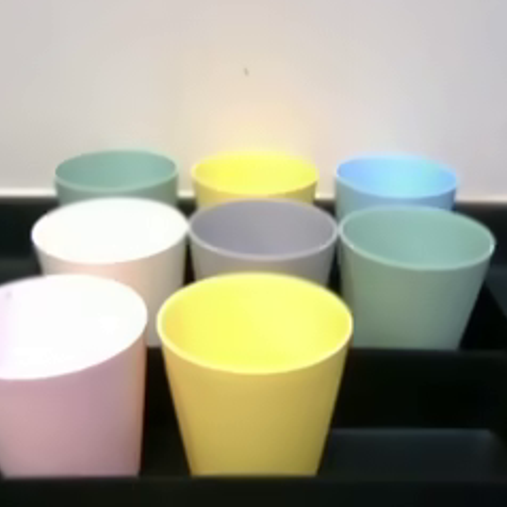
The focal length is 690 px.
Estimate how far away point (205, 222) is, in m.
0.350
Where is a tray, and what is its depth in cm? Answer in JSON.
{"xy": [452, 454], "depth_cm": 33.2}
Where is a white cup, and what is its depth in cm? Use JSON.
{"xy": [103, 237], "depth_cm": 35.4}
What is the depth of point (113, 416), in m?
0.258
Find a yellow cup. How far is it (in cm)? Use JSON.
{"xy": [254, 326], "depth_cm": 29.4}
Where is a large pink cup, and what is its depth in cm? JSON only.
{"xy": [41, 341], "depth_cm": 28.2}
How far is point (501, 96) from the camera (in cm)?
44.5
